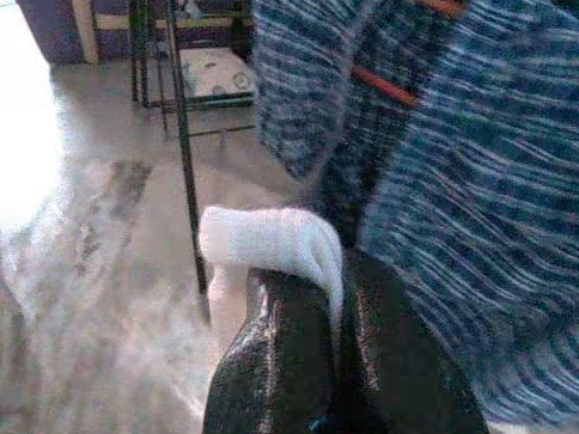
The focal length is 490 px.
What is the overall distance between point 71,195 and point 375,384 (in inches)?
43.62

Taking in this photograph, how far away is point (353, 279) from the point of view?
7.6 centimetres

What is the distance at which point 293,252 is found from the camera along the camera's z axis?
0.075m

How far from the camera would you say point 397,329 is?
6.5 centimetres

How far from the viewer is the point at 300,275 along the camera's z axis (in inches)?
2.92

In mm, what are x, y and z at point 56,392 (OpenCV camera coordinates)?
(-383, 290, 785)

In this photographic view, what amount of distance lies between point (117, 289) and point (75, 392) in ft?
0.653

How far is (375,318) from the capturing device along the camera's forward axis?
0.067m

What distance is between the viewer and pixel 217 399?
0.205ft

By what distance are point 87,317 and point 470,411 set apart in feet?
3.002

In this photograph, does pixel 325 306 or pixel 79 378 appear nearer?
pixel 325 306

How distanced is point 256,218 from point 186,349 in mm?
818

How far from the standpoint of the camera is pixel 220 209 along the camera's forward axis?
0.088 m

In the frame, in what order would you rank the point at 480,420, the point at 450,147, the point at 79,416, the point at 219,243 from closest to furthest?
the point at 480,420
the point at 219,243
the point at 450,147
the point at 79,416

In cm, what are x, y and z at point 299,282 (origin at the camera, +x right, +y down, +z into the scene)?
(0.2, 1.0, 7.3)

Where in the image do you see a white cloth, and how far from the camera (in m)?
(274, 240), 0.077 m

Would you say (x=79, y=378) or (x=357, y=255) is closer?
(x=357, y=255)

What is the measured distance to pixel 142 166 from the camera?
1.130 m
